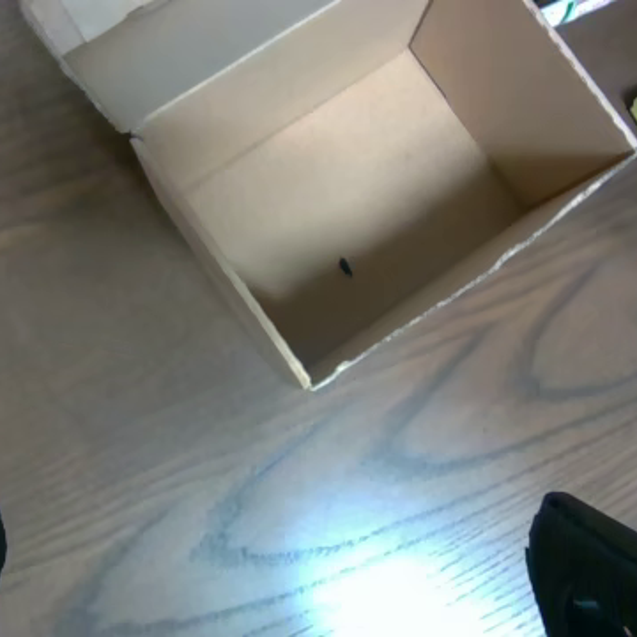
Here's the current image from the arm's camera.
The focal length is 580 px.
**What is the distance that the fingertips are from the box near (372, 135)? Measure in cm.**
31 centimetres

